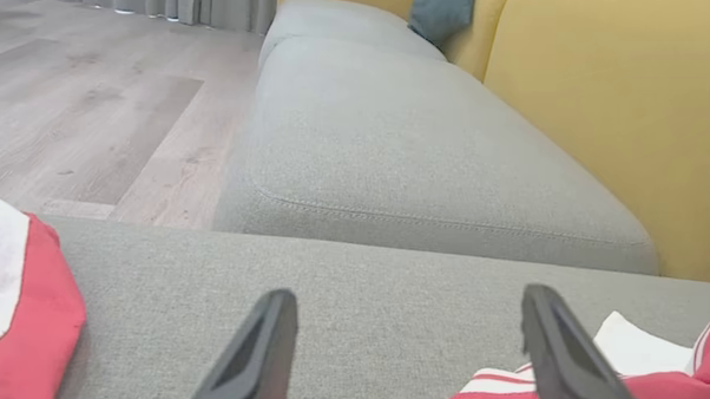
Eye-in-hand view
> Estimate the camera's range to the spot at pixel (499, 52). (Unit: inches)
61.5 inches.
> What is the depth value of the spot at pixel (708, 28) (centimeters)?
76.6 centimeters.
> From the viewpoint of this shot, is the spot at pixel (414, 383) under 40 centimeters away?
Yep.
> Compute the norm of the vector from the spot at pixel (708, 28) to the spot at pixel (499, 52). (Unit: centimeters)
81.8 centimeters.
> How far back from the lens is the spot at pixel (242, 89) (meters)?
2.383 meters.
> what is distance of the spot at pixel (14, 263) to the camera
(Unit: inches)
13.0 inches.
